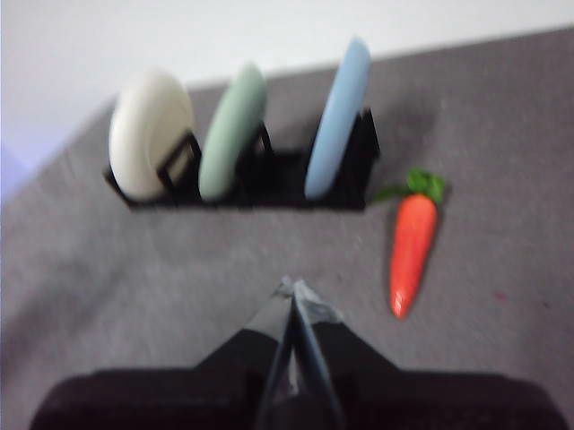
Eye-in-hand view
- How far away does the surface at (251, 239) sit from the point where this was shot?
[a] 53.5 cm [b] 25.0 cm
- a
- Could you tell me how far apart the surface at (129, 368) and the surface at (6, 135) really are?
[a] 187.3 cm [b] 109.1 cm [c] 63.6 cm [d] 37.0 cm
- b
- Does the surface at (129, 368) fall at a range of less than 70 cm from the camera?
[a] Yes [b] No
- a
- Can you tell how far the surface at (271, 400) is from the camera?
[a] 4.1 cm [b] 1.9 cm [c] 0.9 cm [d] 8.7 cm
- d
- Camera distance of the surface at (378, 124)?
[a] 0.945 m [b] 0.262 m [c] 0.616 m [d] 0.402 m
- c
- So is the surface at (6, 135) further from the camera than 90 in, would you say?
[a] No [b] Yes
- a
